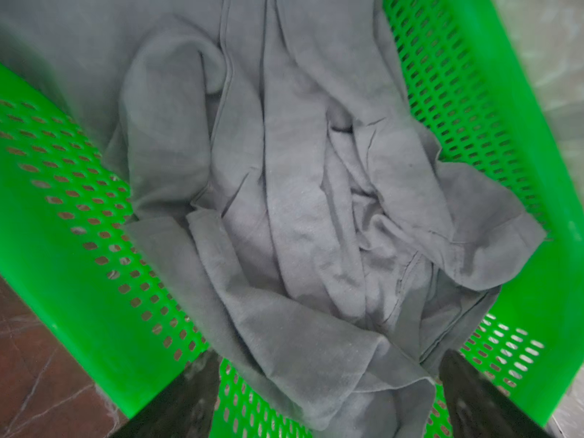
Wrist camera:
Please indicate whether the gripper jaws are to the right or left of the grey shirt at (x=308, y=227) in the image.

right

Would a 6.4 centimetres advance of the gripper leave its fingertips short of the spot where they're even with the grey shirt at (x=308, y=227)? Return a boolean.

true

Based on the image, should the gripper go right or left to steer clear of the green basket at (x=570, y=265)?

left

